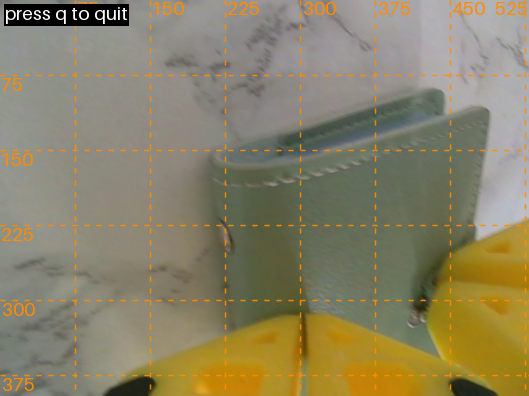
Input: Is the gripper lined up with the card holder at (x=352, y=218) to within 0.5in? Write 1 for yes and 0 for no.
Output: 0
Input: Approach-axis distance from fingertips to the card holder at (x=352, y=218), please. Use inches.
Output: Approx. 0.2in.
